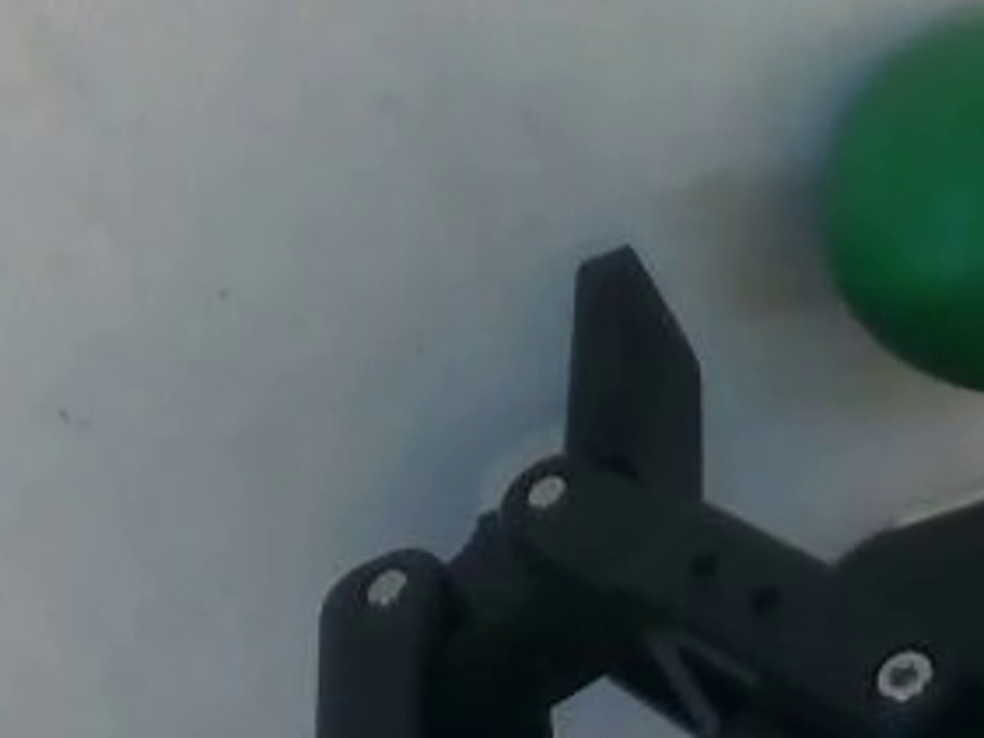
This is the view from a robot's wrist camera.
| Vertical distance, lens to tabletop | 22.9cm |
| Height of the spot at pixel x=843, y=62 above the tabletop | 0.0cm |
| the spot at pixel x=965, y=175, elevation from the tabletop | 3.7cm |
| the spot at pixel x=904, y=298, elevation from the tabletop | 3.6cm |
